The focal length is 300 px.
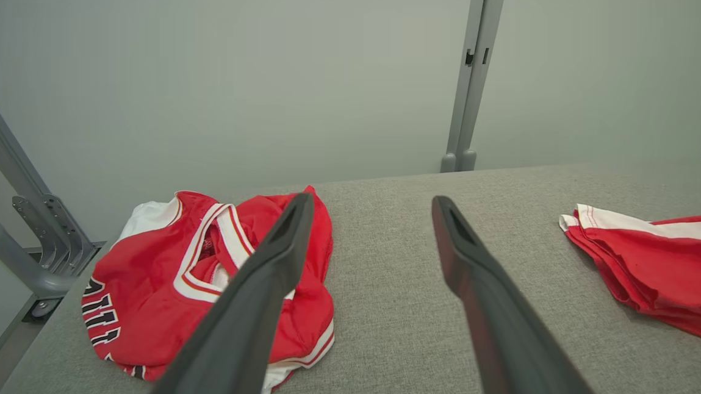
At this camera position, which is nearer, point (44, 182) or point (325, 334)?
point (325, 334)

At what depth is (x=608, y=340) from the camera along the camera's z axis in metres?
0.222

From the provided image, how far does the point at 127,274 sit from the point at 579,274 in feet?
1.356

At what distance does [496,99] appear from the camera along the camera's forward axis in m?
0.613

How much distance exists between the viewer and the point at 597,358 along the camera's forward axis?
213mm

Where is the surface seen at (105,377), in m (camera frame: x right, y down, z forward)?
(-0.188, 0.139, 0.229)

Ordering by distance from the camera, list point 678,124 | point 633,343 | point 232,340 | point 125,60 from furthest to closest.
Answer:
point 678,124, point 125,60, point 633,343, point 232,340

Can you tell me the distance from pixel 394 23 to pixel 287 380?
22.09 inches

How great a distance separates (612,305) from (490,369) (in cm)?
27.3

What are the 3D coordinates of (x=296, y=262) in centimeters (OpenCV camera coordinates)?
(-1.6, 1.9, 8.9)

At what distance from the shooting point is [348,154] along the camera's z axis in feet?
2.217

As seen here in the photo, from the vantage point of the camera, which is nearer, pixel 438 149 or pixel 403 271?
pixel 403 271

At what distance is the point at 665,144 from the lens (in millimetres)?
691

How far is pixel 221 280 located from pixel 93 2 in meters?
0.512

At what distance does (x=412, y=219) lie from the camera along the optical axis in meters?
0.347

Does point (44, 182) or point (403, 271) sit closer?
point (403, 271)

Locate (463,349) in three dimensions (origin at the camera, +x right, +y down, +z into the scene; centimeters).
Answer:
(8.8, 11.9, 22.9)

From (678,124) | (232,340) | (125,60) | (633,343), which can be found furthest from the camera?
(678,124)

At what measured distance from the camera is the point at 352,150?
26.49 inches

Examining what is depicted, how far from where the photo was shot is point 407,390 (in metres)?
0.208

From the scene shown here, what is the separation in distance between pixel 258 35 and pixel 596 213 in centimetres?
54.8

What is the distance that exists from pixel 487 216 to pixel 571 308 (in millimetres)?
126

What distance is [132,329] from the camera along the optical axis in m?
0.228
